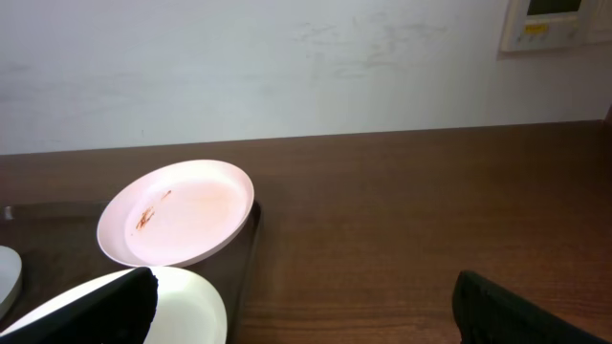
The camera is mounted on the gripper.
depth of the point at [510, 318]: 0.07 m
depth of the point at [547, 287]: 0.28 m
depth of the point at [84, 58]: 0.56 m
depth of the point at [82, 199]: 0.48 m
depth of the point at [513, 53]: 0.55 m
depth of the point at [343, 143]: 0.59 m
